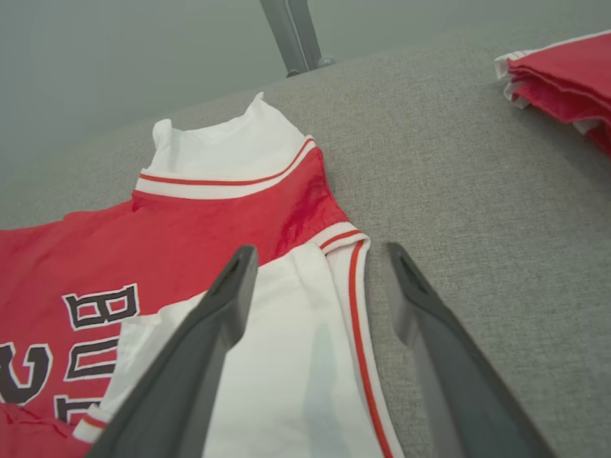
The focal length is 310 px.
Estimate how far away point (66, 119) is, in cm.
73.6
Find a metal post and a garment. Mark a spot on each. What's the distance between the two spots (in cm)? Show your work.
Metal post: at (291, 32), depth: about 57.1 cm
Garment: at (206, 216), depth: about 22.1 cm
Difference across the image: about 35.4 cm
Depth difference = 57.1 - 22.1 = 35.0 cm
Straight-line distance = sqrt(difference across the image^2 + depth difference^2) = sqrt(35.4^2 + 35.0^2) = 49.8 cm
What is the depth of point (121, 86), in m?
0.663
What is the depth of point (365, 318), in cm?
15.2
